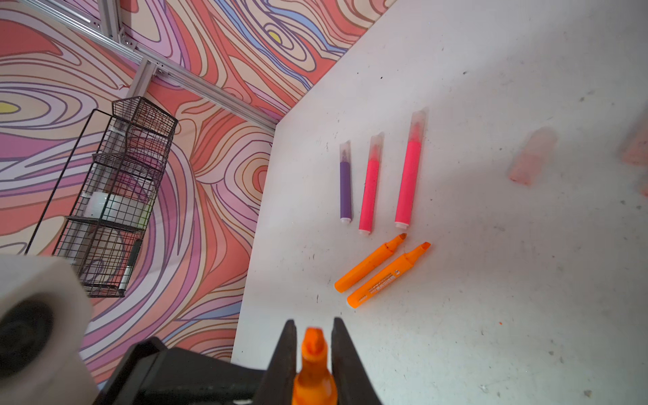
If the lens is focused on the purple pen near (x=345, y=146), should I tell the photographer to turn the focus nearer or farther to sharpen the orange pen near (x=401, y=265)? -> nearer
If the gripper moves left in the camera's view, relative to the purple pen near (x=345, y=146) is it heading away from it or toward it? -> away from it
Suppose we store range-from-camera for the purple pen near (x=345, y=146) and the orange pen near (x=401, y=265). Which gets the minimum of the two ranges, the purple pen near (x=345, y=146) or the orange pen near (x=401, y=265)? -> the orange pen
